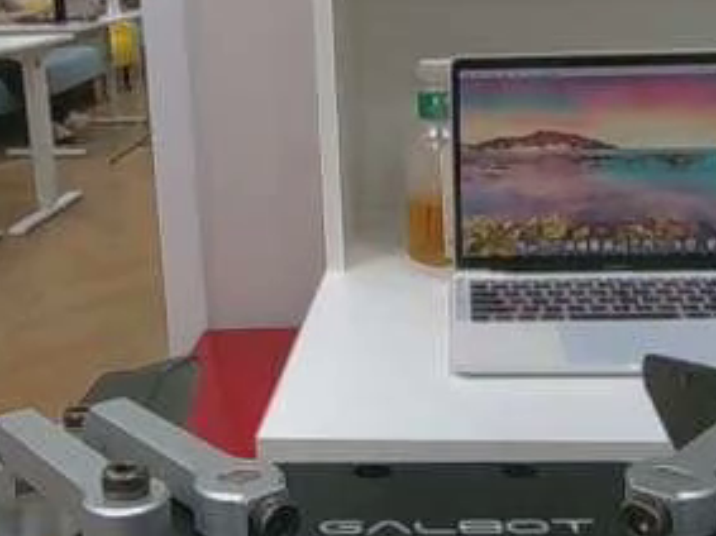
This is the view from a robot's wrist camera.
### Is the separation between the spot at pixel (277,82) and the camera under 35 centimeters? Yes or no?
yes

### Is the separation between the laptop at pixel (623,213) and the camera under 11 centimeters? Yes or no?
no

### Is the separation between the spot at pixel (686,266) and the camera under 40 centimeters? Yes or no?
yes

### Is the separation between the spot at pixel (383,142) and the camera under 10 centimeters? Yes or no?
no

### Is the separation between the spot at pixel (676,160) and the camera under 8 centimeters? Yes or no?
no

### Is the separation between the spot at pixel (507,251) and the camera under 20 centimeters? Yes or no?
yes

